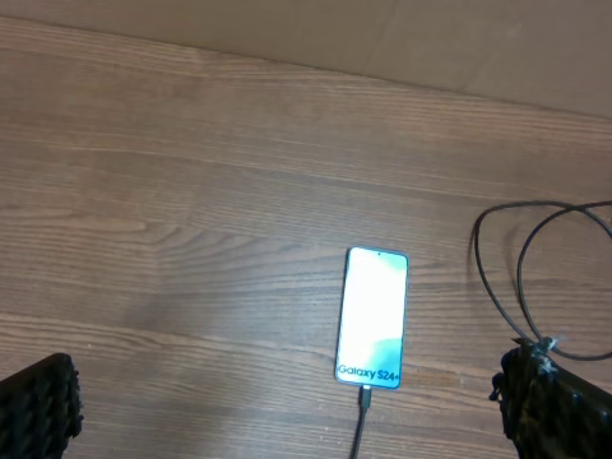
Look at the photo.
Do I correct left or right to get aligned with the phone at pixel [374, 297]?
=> The answer is right.
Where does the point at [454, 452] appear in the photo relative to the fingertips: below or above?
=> In the photo, the point at [454, 452] is below the fingertips.
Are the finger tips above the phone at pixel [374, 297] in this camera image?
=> No.
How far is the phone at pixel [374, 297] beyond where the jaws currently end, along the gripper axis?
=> Approximately 0.337 m.
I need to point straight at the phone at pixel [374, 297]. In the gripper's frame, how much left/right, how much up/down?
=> It's 0.114 m right and 0.216 m down.
